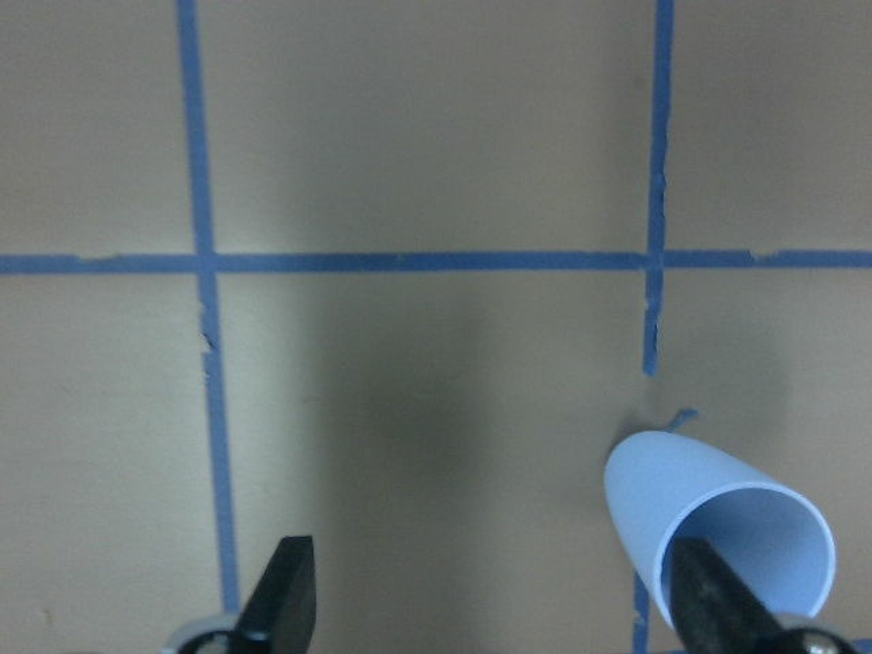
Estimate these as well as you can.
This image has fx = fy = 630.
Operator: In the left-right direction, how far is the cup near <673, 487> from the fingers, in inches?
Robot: 3.5 inches to the right
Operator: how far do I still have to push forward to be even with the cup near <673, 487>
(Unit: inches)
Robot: 4.6 inches
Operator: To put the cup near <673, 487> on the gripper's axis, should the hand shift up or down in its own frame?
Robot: down
